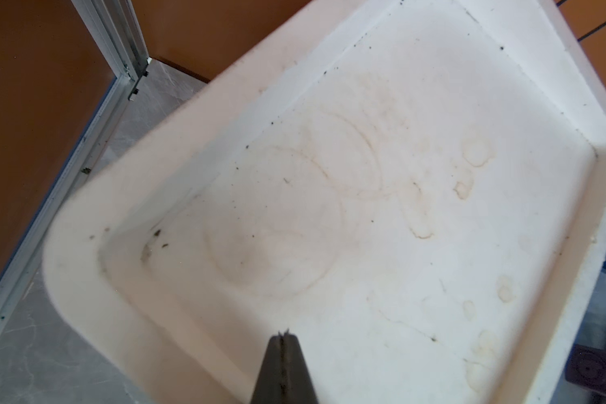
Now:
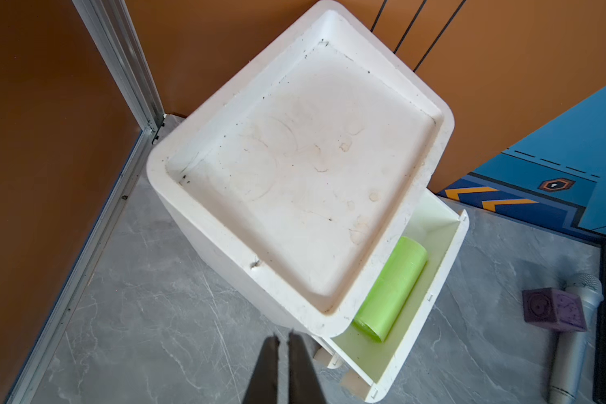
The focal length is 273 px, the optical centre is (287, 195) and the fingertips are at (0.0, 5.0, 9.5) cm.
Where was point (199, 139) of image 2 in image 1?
[195, 166]
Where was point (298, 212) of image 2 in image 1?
[378, 323]
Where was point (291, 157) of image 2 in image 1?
[371, 203]
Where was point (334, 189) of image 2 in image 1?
[442, 275]
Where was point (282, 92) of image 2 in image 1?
[358, 65]
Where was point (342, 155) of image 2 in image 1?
[457, 205]
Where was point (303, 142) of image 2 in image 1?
[392, 173]
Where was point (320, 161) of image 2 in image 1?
[420, 216]
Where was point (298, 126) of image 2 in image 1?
[384, 140]
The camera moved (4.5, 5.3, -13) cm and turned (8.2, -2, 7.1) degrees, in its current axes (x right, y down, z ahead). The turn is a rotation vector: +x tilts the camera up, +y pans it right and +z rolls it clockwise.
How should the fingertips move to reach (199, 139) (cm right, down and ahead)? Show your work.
Match in image 1: (195, 166)
Lens distortion: small
Corrected for the turn = (195, 166) rotated by (-8.2, 2, -7.1) degrees = (205, 216)
Disparity in y = 216 - 139 = 77 px
Pixels from centre = 216 - 195 = 21 px
Depth = (focal length * move down - pixels from centre * move ahead) / disparity = (273 * 5.3 - 21 * (-13)) / 77 = (1446.9 - (-273)) / 77 = 1719.9 / 77 = 22.3 cm
Right of the camera: about -7.2 cm
Down from the camera: about -4.2 cm
From the fingertips = (right, down, depth) - fingertips = (-7.2, -4.2, 22.3) - (0.0, 5.0, 9.5) = (-7.2, -9.2, 12.8) cm
If I closed now, would that point be between the fingertips? no
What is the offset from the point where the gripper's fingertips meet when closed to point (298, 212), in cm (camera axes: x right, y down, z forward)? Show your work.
Match in image 1: (378, 323)
Lens distortion: small
Corrected for the turn = (378, 323) rotated by (-8.2, 2, -7.1) degrees = (416, 362)
Disparity in y = 362 - 212 = 150 px
Pixels from centre = 362 - 195 = 167 px
Depth = (focal length * move down - pixels from centre * move ahead) / disparity = (273 * 5.3 - 167 * (-13)) / 150 = (1446.9 - (-2171)) / 150 = 3617.9 / 150 = 24.1 cm
Right of the camera = (x - centre x) * depth / focal length = (298 - 287) * 24.1 / 273 = 1.0 cm
Down from the camera = (y - centre y) * depth / focal length = (212 - 195) * 24.1 / 273 = 1.5 cm
From the fingertips = (right, down, depth) - fingertips = (1.0, 1.5, 24.1) - (0.0, 5.0, 9.5) = (1.0, -3.5, 14.6) cm
If I closed now, would that point be between the fingertips? no
